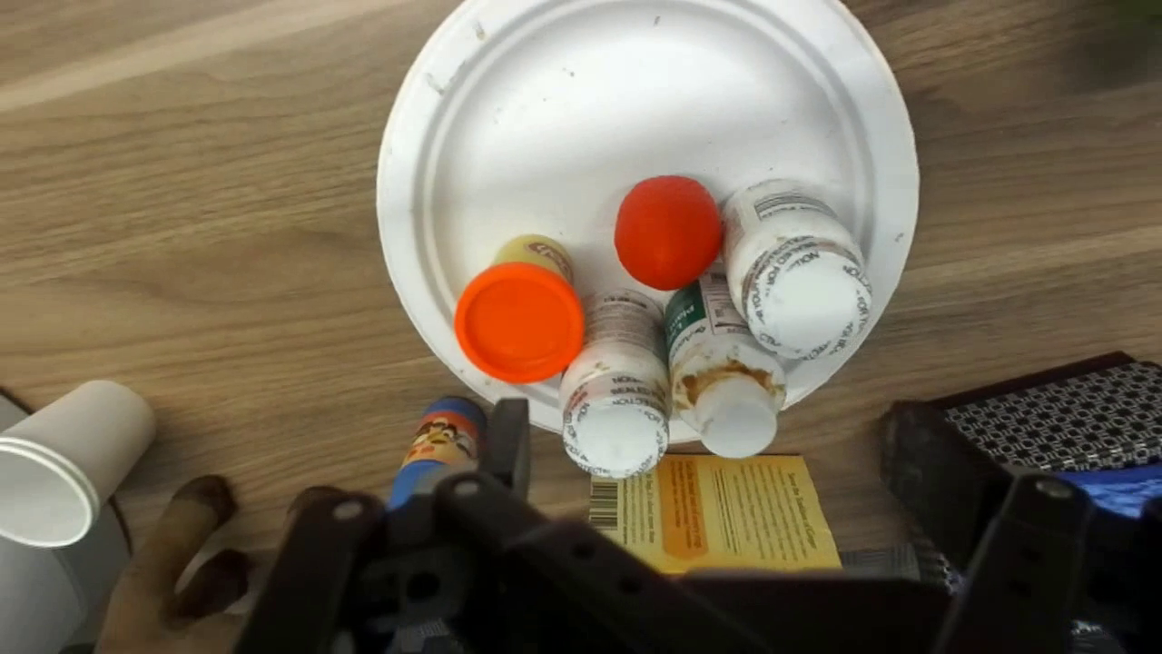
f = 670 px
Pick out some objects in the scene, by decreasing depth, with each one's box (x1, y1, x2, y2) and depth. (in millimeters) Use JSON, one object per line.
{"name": "blue orange tube", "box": [388, 397, 487, 510], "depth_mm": 318}
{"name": "yellow paper packet", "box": [589, 455, 842, 574], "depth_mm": 313}
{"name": "white paper cup", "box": [0, 381, 155, 548], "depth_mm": 298}
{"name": "black patterned pouch", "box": [912, 352, 1162, 652], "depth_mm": 280}
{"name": "white paper plate", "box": [378, 0, 919, 431], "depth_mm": 273}
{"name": "orange lid container", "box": [455, 235, 585, 384], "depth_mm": 259}
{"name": "red ball", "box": [615, 176, 723, 291], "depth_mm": 249}
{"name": "white bottle", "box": [559, 290, 669, 479], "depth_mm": 237}
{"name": "white bottle", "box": [665, 263, 786, 458], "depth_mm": 225}
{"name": "white bottle", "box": [724, 180, 872, 360], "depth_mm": 211}

